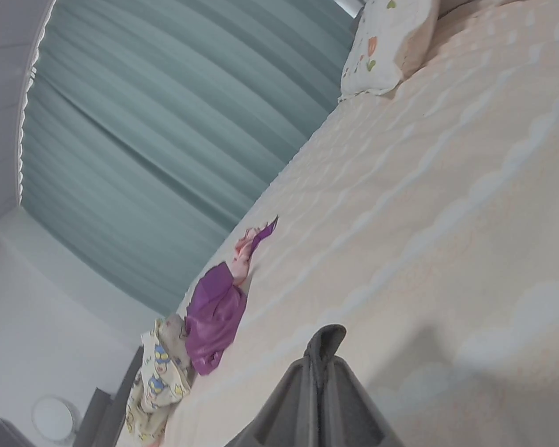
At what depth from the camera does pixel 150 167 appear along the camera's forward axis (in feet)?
5.333

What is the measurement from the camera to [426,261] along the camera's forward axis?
115 millimetres

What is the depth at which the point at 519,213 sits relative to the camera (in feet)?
0.247

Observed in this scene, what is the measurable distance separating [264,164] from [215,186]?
0.403 meters

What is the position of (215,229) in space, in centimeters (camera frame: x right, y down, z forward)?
(-50.8, 4.6, 180.8)

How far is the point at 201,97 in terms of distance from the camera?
53.12 inches

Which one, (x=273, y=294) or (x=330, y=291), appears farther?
(x=273, y=294)

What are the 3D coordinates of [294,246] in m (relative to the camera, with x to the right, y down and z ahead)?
(0.021, 0.032, 0.313)

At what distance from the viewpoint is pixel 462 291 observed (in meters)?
0.084

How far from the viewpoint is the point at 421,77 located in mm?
294

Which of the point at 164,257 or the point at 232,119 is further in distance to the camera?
the point at 164,257

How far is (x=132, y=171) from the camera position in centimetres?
165.6

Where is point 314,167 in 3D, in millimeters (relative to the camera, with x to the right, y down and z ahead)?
(80, -132, 525)

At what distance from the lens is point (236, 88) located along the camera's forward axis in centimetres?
130.5

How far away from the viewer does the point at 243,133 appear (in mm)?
1436

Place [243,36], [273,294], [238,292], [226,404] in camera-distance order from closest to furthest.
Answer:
1. [226,404]
2. [273,294]
3. [238,292]
4. [243,36]

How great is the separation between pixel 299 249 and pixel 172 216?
69.33 inches

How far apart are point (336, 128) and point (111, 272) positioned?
279.5cm

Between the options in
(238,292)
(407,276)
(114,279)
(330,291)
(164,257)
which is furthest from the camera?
(114,279)

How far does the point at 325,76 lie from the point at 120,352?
309.1cm

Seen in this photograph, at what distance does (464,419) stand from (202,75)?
167.8cm

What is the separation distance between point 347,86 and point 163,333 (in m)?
0.890

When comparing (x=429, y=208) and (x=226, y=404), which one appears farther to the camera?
(x=226, y=404)
